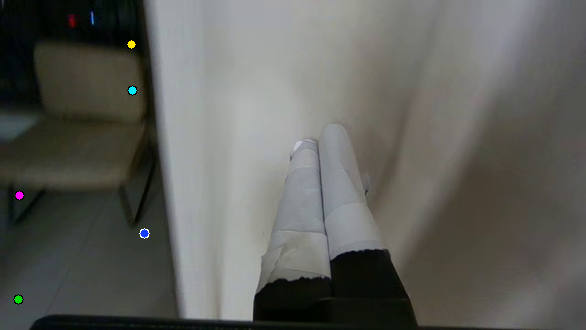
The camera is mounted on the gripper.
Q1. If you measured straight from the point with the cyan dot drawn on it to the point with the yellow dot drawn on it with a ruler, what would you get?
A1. About 0.33 m.

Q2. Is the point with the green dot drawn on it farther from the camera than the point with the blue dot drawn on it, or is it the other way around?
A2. The point with the blue dot drawn on it.

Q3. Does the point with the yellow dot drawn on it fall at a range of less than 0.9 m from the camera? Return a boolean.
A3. False

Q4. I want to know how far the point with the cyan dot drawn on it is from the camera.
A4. About 1.72 m.

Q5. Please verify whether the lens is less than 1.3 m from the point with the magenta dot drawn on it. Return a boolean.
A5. False

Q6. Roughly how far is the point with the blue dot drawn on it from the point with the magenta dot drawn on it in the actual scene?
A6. About 0.79 m.

